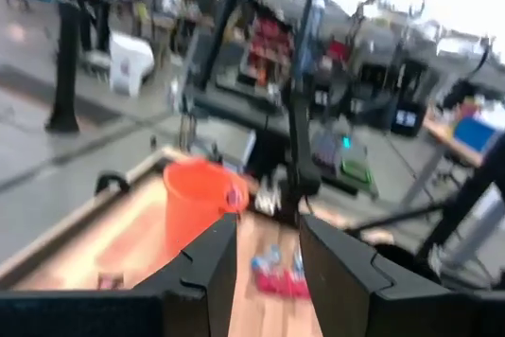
> How far should the end effector advance along its axis to be level with the orange bucket seen at <197, 203>? Give it in inches. No need to be exact.
Close to 15 inches.
> Where does the orange bucket seen at <197, 203> sit, left or right, with respect to the gripper?
I'm going with left.
